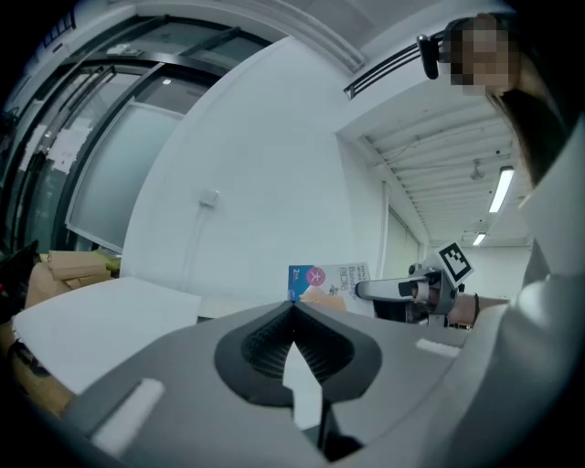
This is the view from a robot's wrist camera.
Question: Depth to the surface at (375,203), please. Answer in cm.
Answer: Depth: 147.1 cm.

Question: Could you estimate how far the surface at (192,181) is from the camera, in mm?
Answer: I'd estimate 641 mm.

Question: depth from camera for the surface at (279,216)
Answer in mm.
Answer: About 883 mm.

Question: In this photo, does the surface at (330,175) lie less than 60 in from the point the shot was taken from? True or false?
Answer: True.

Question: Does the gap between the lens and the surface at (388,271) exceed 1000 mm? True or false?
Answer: True.

